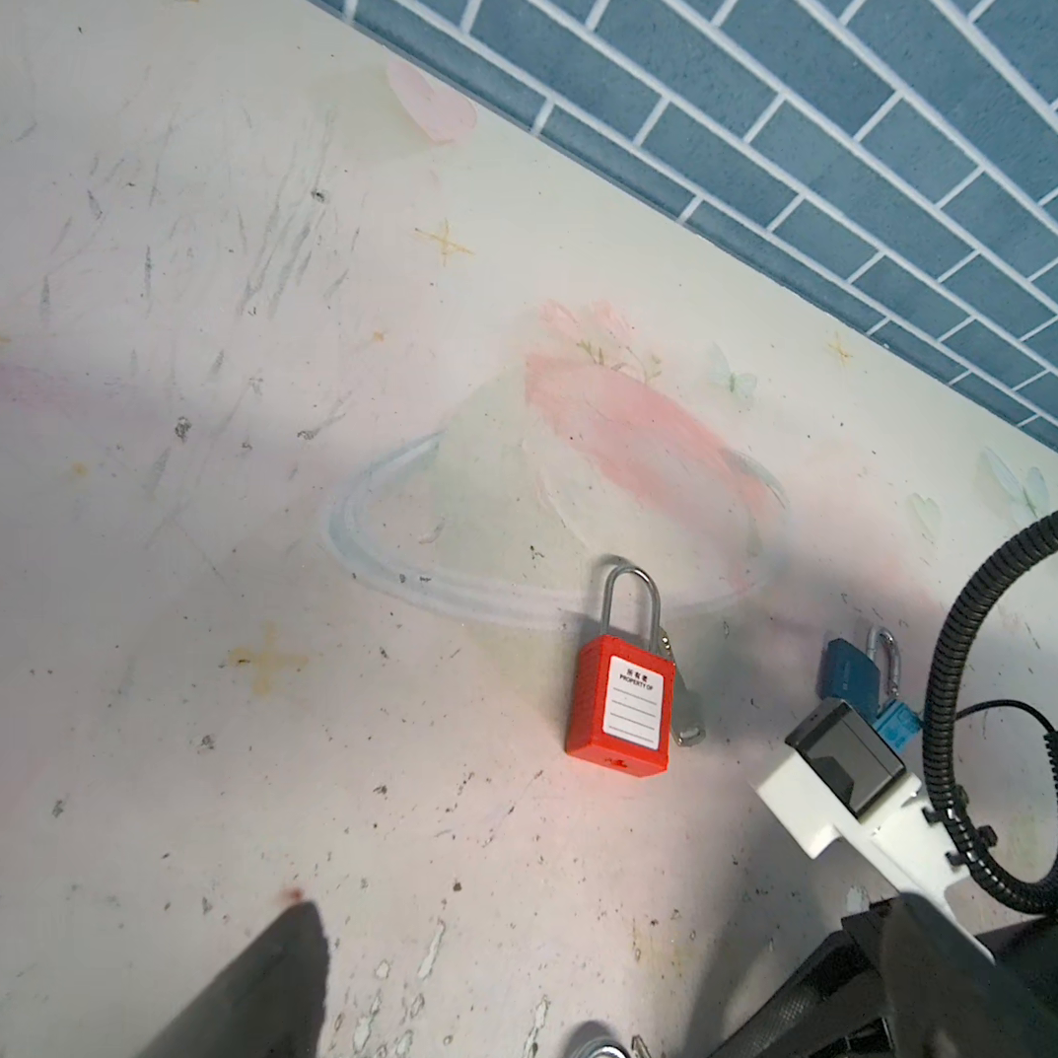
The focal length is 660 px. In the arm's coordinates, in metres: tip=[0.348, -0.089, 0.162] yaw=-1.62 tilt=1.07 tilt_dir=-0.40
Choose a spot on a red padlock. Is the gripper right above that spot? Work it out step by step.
Red padlock: at (622, 675)
Spot straight below the gripper: (326, 935)
Error right in the picture ≈ 0.097 m
Error up in the picture ≈ 0.088 m
Picture right, in the arm's axes = (cos(yaw), sin(yaw)) = (cos(-1.62), sin(-1.62)) = (-0.049, -0.999)
Picture up, in the arm's axes = (-sin(yaw), cos(yaw)) = (0.999, -0.049)
Move = error right × picture right + error up × picture up = 0.097 × (-0.049, -0.999) + 0.088 × (0.999, -0.049) = (0.083, -0.101) m
Target = tip + move = (0.348, -0.089) + (0.083, -0.101) = (0.431, -0.190) m
Distance to move = √(0.083² + (-0.101)²) = 0.131 m
Lined up (within 0.02 m)? 0.131 ≥ 0.02, so no
